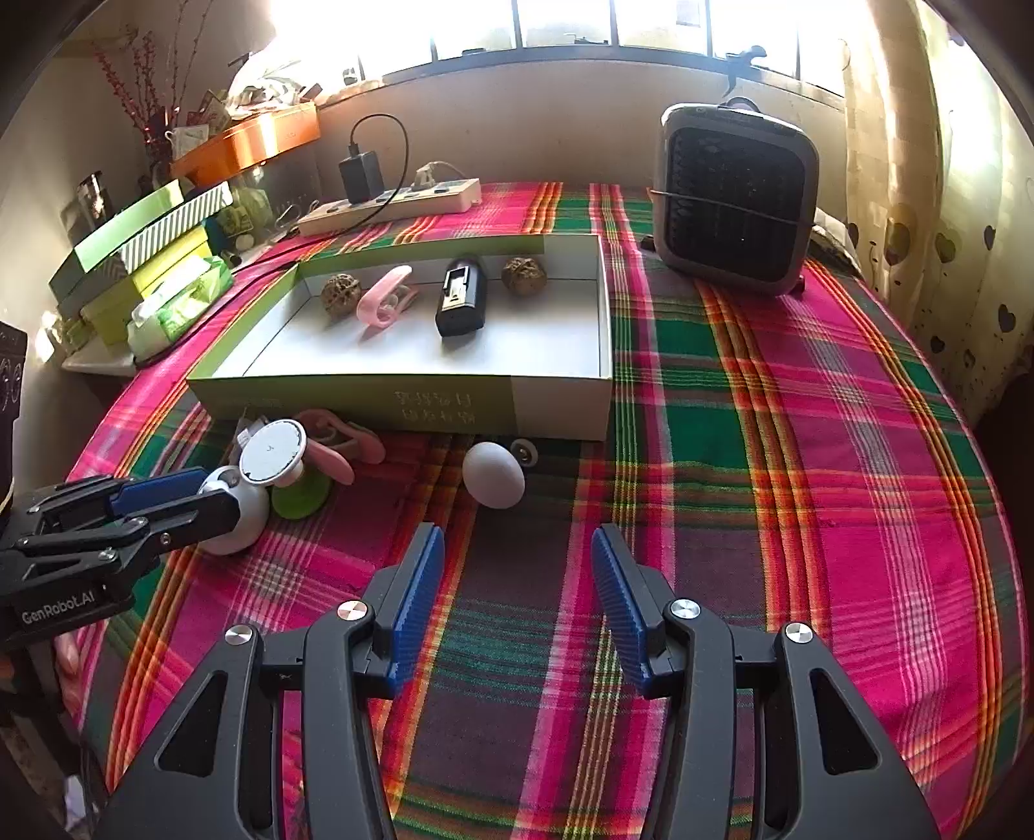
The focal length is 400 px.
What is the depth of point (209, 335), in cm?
29.6
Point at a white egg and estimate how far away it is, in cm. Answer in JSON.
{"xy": [493, 477], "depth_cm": 13.8}
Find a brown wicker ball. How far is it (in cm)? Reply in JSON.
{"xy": [525, 278], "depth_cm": 23.2}
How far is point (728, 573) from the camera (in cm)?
12.3
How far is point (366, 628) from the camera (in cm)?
7.1
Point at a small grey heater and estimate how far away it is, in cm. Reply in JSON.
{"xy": [734, 176], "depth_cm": 18.6}
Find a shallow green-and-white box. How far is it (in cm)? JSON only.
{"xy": [504, 383], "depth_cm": 14.9}
